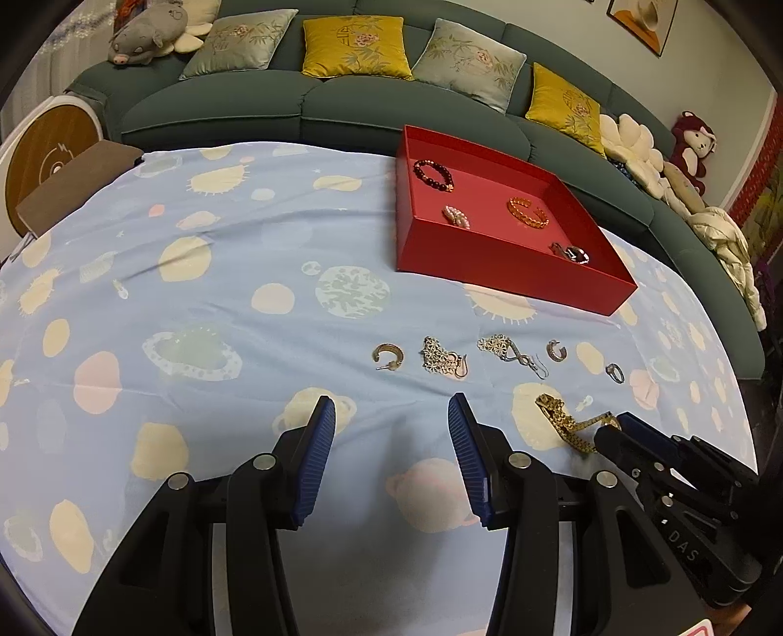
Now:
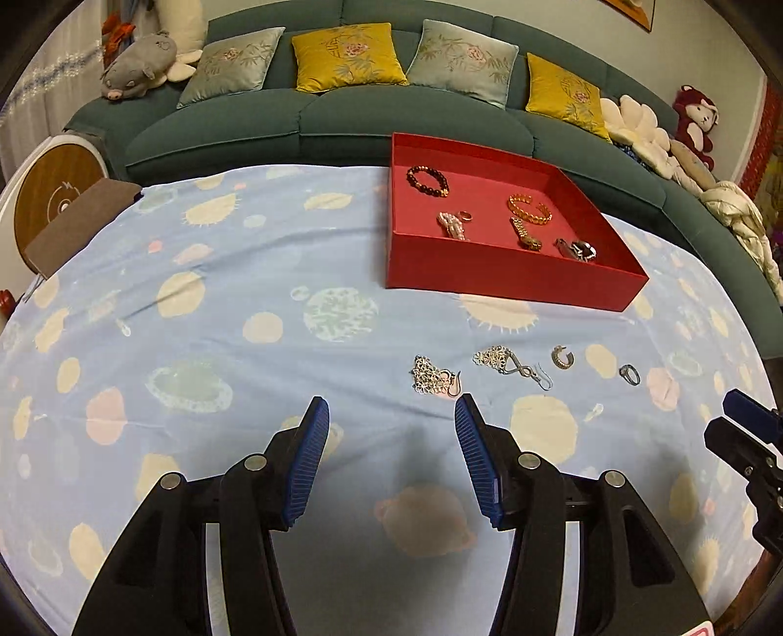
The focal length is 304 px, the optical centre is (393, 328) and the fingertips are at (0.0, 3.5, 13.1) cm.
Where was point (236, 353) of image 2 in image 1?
[244, 323]
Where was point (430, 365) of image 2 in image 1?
[439, 347]
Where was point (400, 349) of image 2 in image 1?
[410, 330]
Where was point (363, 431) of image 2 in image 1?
[376, 406]
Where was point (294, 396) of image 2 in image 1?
[306, 368]
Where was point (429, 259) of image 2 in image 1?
[439, 247]
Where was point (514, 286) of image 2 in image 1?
[515, 281]
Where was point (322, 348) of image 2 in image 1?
[334, 323]
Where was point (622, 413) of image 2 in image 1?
[609, 406]
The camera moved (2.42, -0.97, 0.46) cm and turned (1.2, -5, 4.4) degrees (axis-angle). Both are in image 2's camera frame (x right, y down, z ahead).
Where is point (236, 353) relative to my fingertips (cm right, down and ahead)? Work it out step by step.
Match in image 1: (244, 323)
Lens distortion: too large to triangulate
Depth by eye: about 17.7 cm
Right of the camera: about -10.1 cm
Down from the camera: about 1.6 cm
From the fingertips = (right, down, depth) - fingertips = (-10.1, 1.6, 17.7) - (0.0, 3.5, 13.1) = (-10.1, -1.9, 4.6) cm
Between the fingers? no
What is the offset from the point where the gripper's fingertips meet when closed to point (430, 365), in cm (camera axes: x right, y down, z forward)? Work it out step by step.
Match in image 1: (439, 347)
Lens distortion: small
Without the rotation = (439, 347) rotated by (-1.2, 5, -4.4) degrees = (468, 349)
Disparity in x = 468 - 430 = 38 px
Pixels from centre = 468 - 393 = 75 px
Depth = (focal length * move right - pixels from centre * move ahead) / disparity = (304 * 2.42 - 75 * 0.46) / 38 = (735.68 - 34.5) / 38 = 701.18 / 38 = 18.5 cm
Right of the camera = (x - centre x) * depth / focal length = (430 - 393) * 18.5 / 304 = 2.3 cm
Down from the camera = (y - centre y) * depth / focal length = (365 - 328) * 18.5 / 304 = 2.3 cm
From the fingertips = (right, down, depth) - fingertips = (2.3, 2.3, 18.5) - (0.0, 3.5, 13.1) = (2.3, -1.2, 5.4) cm
Between the fingers? no
